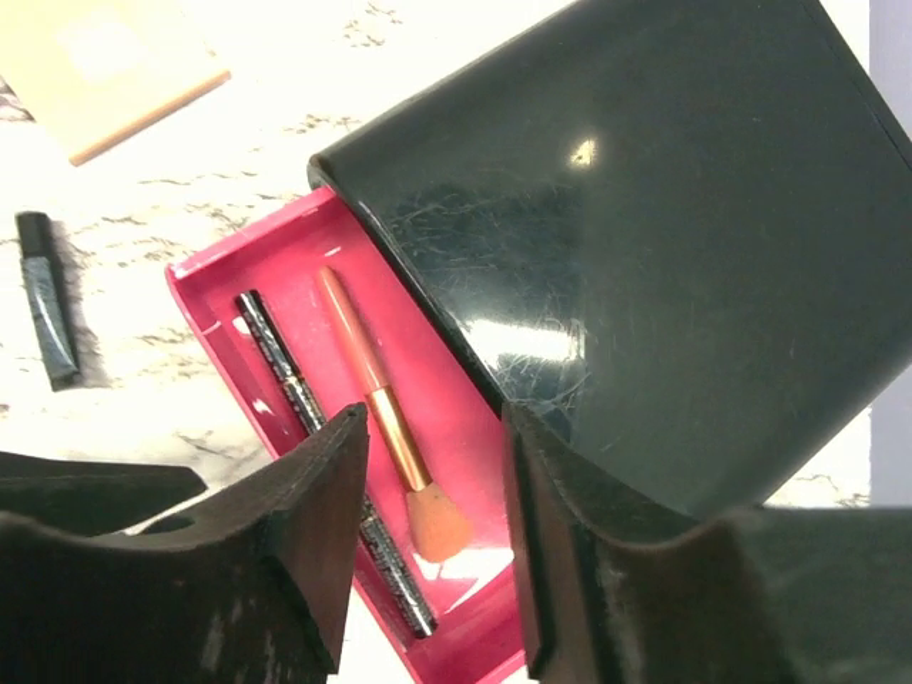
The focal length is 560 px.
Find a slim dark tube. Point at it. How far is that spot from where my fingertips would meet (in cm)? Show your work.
Where the fingertips would meet: pixel (438, 419), depth ≈ 14.9 cm
Slim dark tube: pixel (43, 270), depth ≈ 29.7 cm
Forward = object depth - fingertip depth = 29.7 - 14.9 = 14.8 cm
Right of the fingertips ≈ -21.9 cm
Down from the fingertips ≈ -6.0 cm
Distance = √(forward² + right² + down²) = √(14.8² + (-21.9)² + (-6.0)²) = 27.1 cm
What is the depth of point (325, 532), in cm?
10.7
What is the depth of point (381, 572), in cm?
20.0
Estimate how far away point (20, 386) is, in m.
0.306
